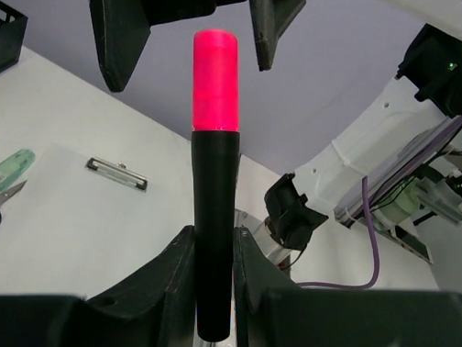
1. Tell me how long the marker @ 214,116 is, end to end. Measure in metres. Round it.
I'd put the marker @ 214,116 at 0.11 m.
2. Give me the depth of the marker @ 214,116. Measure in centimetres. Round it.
Its depth is about 12 cm.
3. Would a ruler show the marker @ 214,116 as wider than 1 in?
No.
